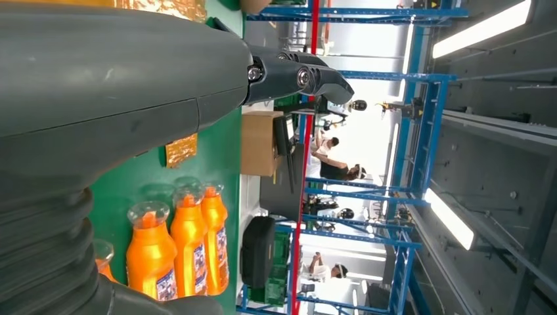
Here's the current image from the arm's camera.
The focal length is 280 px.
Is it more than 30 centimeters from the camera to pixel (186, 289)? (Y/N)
Y
